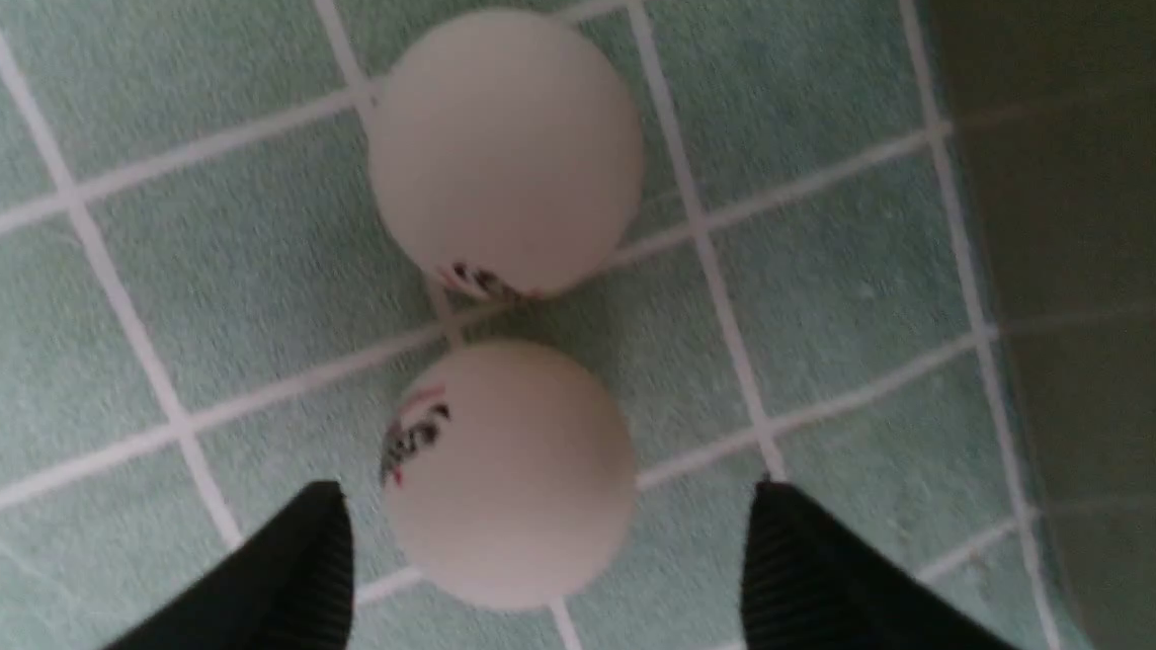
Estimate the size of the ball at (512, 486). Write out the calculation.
Physical size ≈ 3.8 cm
Endpoints: (458, 351), (557, 598)
Apparent size = √((557 - 458)² + (598 - 351)²) = 266 px
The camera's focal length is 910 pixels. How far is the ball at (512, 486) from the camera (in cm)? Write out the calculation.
Distance from the camera = focal length · physical size / apparent size = 910 · 3.8 / 266 = 13.0 cm
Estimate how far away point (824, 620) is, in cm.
9.1
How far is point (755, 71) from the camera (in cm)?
15.5
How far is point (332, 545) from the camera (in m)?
0.105
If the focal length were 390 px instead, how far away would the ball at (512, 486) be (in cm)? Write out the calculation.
Distance from the camera = focal length · physical size / apparent size = 390 · 3.8 / 266 = 5.6 cm
